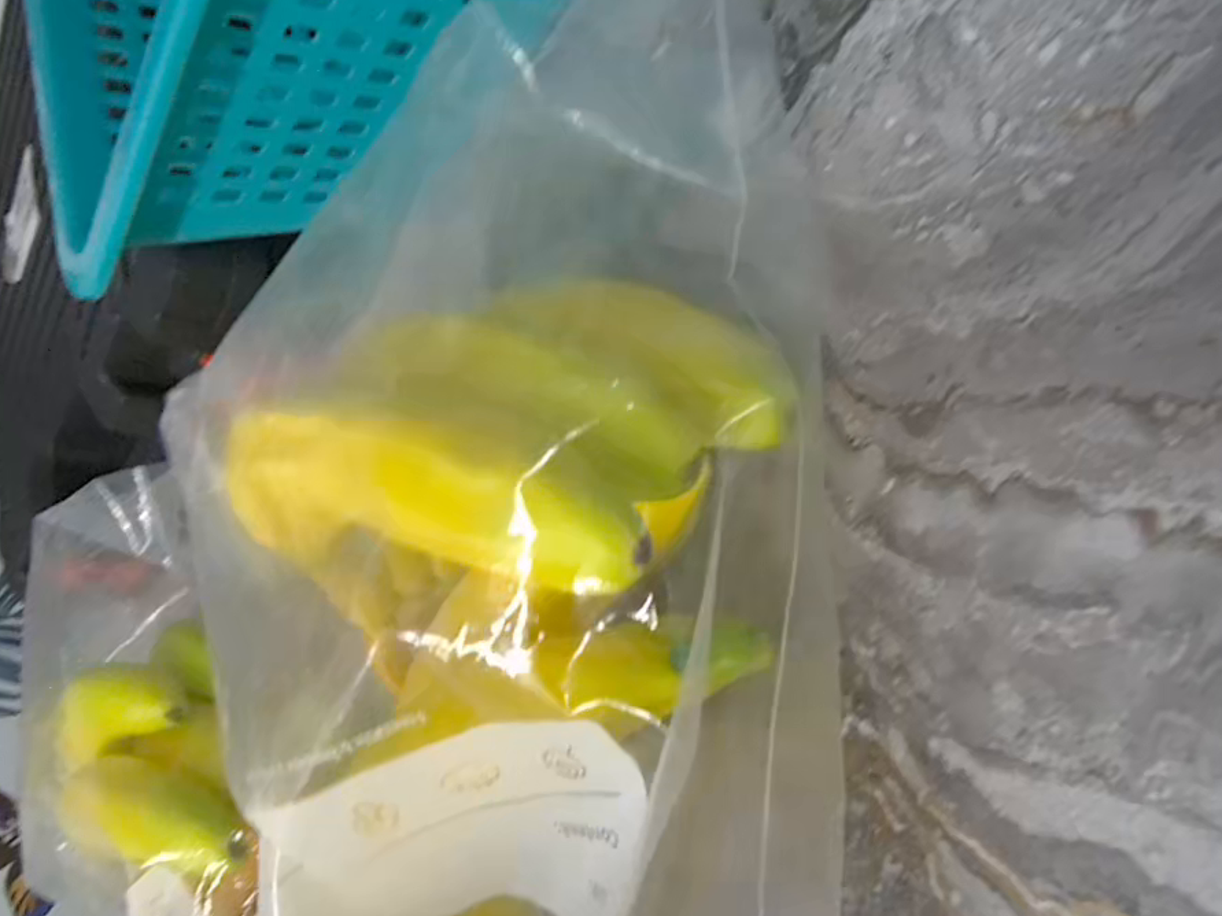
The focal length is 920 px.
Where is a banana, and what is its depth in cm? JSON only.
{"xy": [117, 704], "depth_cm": 36.9}
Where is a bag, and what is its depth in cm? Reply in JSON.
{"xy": [493, 435], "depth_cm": 17.5}
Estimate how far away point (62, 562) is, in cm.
37.2
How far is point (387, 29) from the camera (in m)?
0.25
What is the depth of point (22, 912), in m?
0.76
